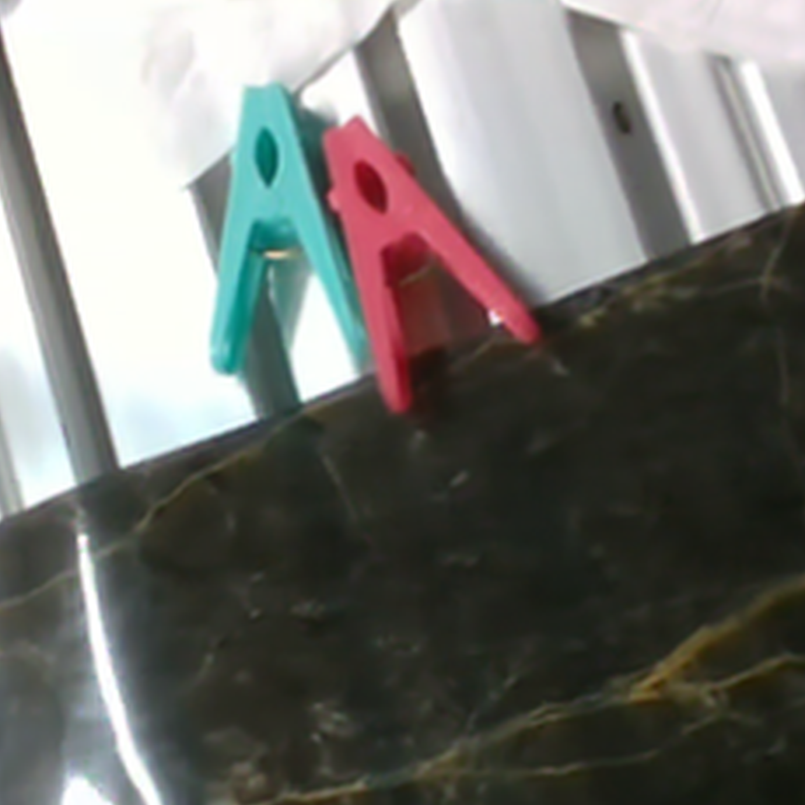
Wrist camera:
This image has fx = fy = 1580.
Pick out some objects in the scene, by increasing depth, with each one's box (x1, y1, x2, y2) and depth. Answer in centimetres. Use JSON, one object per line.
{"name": "red plastic clothespin", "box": [322, 119, 542, 413], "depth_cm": 29.3}
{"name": "teal plastic clothespin", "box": [210, 84, 368, 374], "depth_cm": 30.2}

